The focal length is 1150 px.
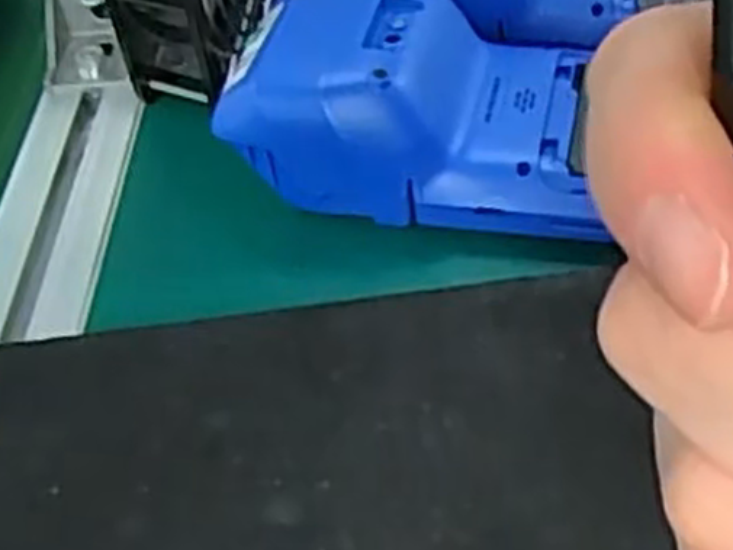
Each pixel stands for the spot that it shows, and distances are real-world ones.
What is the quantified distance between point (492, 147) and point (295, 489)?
0.12m

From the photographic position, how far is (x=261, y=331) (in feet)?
1.07

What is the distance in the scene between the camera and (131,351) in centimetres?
32.5

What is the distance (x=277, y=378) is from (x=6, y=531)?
7.7 centimetres

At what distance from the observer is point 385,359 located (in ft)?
1.03

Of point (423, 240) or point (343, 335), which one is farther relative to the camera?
point (423, 240)

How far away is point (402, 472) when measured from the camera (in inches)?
11.38

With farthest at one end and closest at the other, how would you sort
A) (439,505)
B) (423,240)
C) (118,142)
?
(118,142) → (423,240) → (439,505)

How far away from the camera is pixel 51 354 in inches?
12.87

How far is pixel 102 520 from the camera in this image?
0.29m

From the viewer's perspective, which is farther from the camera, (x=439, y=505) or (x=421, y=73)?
(x=421, y=73)

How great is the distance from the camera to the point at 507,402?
30.1 centimetres

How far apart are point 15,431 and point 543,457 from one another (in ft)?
0.45

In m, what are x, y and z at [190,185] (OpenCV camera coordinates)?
(-0.059, -0.030, 0.386)

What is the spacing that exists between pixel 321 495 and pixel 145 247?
11.6 centimetres

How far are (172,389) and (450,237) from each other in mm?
98

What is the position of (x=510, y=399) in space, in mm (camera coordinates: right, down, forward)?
(37, 32, 301)

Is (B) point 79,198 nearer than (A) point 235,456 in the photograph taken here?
No

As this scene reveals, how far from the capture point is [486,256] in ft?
1.15

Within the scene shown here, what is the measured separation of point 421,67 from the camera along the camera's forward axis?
34.9 cm

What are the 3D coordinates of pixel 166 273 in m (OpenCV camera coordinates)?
(-0.062, -0.001, 0.360)

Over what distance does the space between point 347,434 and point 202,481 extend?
38mm

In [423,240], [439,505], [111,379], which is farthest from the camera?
[423,240]
